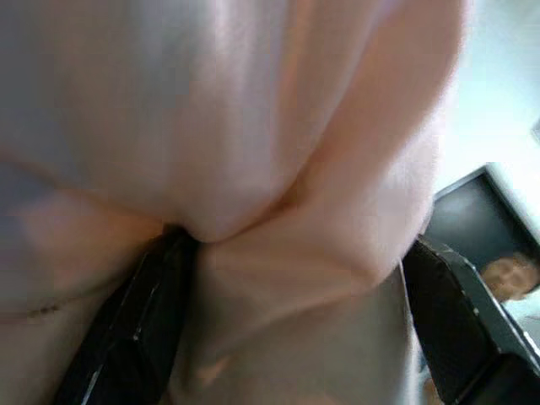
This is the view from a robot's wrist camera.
depth of the surface at column 82, row 337
Answer in a sentence.
Answer:
The camera sees the surface at column 82, row 337 at a depth of 3.0 in.
depth of the surface at column 372, row 270
Answer in a sentence.
Answer:
The camera sees the surface at column 372, row 270 at a depth of 3.2 in.
depth of the surface at column 218, row 316
Answer in a sentence.
Answer:
The camera sees the surface at column 218, row 316 at a depth of 3.5 in.
depth of the surface at column 305, row 215
Answer in a sentence.
Answer:
The camera sees the surface at column 305, row 215 at a depth of 2.9 in.
depth of the surface at column 271, row 343
Answer in a sentence.
Answer:
The camera sees the surface at column 271, row 343 at a depth of 3.4 in.
